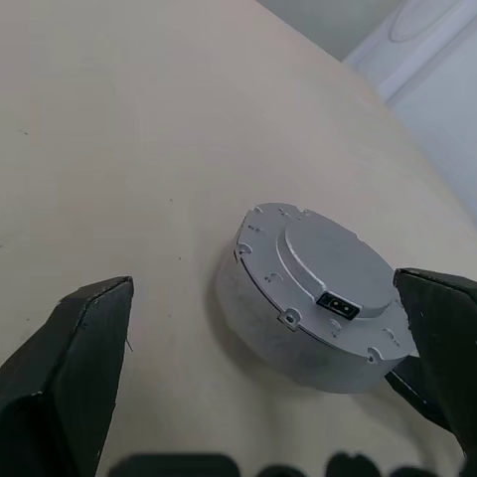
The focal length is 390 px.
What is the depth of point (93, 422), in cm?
7.2
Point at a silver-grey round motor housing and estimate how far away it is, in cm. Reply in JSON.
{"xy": [307, 295], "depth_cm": 13.3}
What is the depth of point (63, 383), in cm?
6.2
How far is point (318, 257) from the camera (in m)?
0.146
